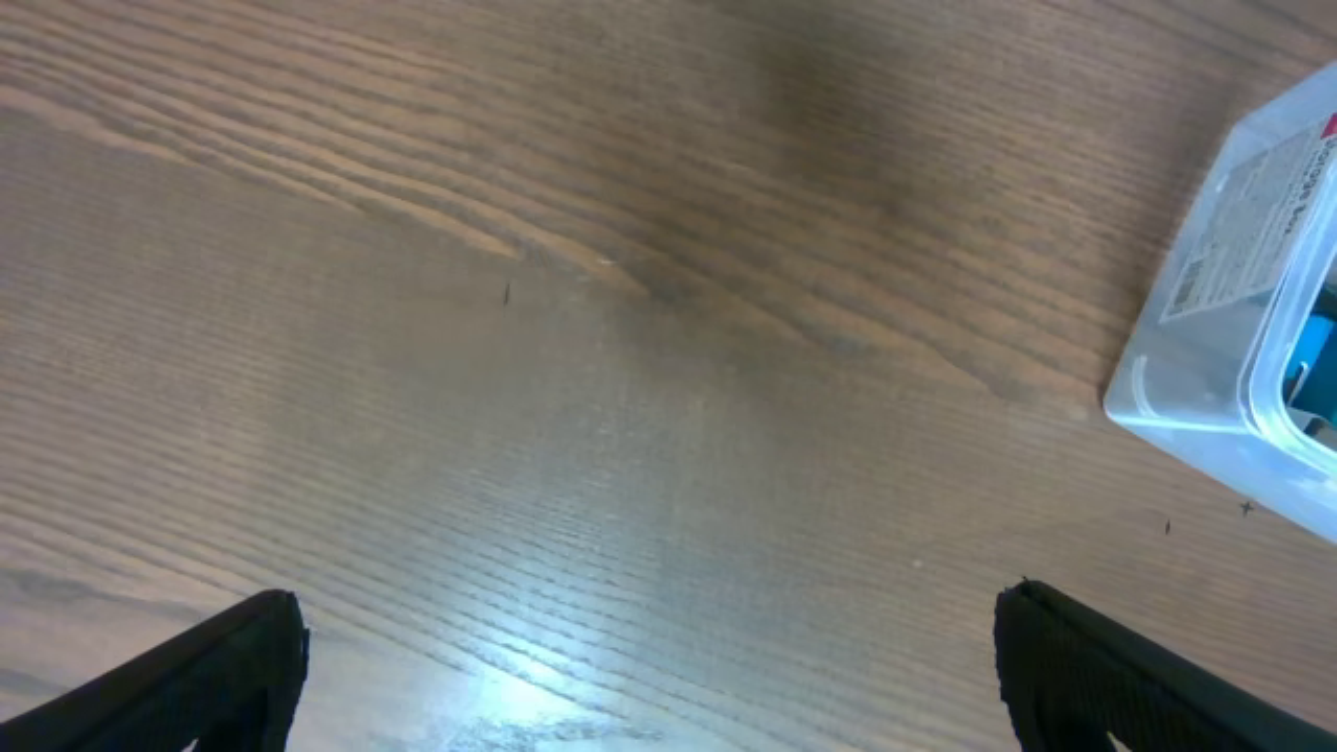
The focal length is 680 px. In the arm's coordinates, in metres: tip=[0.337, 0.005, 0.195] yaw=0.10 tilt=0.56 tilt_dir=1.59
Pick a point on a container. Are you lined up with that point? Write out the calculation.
Container: pixel (1218, 393)
Where the gripper would land: (647, 504)
Offset right in the image ≈ 0.201 m
Offset up in the image ≈ 0.045 m
Image right, in the arm's axes = (cos(yaw), sin(yaw)) = (cos(0.10), sin(0.10)) = (0.995, 0.100)
Image up, in the arm's axes = (-sin(yaw), cos(yaw)) = (-0.100, 0.995)
Move = offset right * image right + offset up * image up = 0.201 * (0.995, 0.100) + 0.045 * (-0.100, 0.995) = (0.195, 0.065) m
Goal = tip + move = (0.337, 0.005) + (0.195, 0.065) = (0.532, 0.070) m
Length of the move = sqrt(0.195^2 + 0.065^2) = 0.206 m
Lined up (within 0.02 m)? 0.206 >= 0.02, so no
